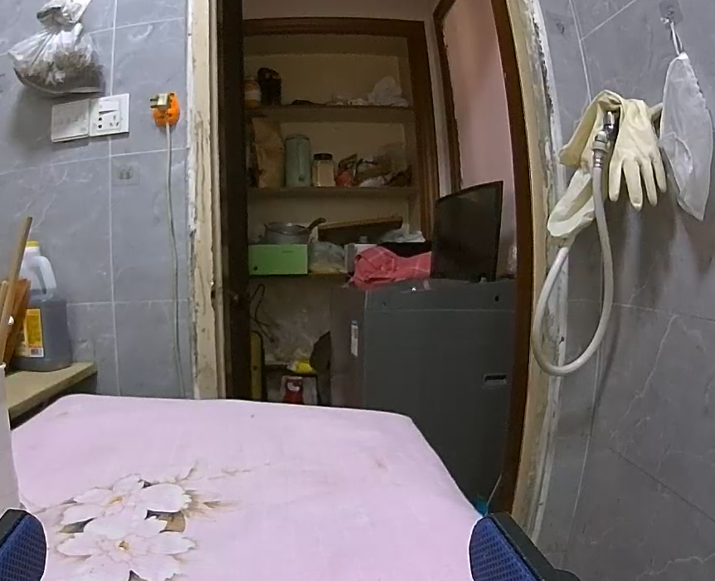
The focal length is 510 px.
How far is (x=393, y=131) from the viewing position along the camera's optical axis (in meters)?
2.359

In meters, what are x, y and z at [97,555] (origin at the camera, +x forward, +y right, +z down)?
(0.261, -0.161, 0.167)

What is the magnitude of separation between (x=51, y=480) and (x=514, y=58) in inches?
47.36

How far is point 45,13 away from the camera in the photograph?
31.08 inches

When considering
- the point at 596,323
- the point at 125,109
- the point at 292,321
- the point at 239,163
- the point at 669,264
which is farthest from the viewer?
the point at 292,321

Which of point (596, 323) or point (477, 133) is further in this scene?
point (477, 133)

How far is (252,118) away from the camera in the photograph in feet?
7.253

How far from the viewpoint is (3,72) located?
86.6 centimetres

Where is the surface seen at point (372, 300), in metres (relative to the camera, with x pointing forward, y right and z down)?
(1.365, 0.039, 0.027)

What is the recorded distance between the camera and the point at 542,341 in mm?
1025

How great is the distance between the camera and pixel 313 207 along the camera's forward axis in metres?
2.281

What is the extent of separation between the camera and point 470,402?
4.684 ft

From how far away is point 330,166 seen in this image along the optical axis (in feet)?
7.519

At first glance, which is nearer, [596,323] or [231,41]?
[596,323]

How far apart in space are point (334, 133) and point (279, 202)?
1.405ft

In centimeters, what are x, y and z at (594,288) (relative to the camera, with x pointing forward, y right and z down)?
(101.9, 51.4, -2.1)

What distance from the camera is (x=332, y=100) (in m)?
2.300

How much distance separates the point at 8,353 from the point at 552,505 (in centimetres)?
120.4

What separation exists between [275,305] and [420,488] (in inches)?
75.42

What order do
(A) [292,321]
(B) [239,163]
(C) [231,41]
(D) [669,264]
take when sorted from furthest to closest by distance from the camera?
(A) [292,321], (B) [239,163], (C) [231,41], (D) [669,264]

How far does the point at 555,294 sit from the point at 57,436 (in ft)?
3.093

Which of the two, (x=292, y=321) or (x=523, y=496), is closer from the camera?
(x=523, y=496)

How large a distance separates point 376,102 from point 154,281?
1638 millimetres
